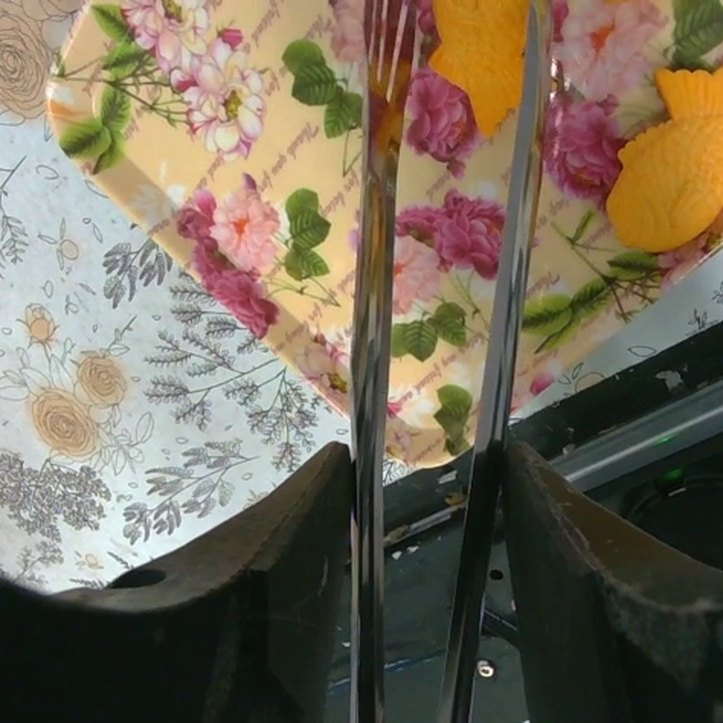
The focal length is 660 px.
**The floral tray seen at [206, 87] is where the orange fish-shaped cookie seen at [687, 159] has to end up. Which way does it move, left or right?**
left

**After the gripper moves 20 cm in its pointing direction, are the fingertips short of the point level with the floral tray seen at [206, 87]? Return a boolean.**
false

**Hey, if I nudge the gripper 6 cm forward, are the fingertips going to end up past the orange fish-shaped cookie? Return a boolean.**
false

